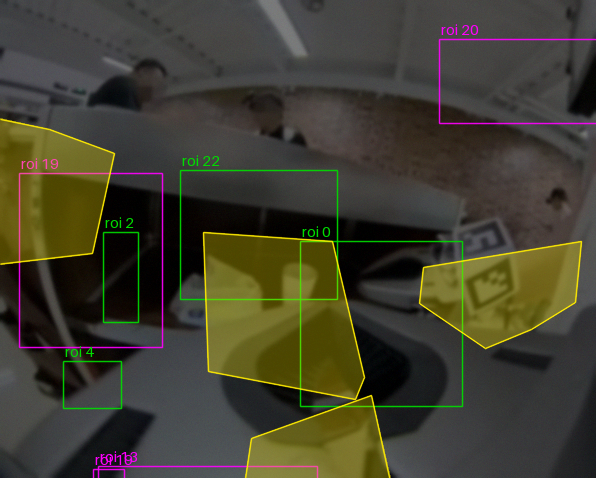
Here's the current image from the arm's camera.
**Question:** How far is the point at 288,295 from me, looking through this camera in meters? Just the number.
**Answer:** 0.379

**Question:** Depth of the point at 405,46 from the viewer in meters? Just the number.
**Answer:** 1.100

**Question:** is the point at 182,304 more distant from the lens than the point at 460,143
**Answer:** no

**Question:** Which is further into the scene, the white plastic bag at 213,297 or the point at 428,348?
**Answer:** white plastic bag at 213,297

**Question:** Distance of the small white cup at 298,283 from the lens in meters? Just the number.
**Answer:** 0.366

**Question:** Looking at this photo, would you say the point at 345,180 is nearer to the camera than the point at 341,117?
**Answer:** yes

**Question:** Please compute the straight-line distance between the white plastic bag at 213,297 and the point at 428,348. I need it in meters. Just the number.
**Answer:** 0.334

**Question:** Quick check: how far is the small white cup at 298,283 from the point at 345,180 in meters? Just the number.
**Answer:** 0.215

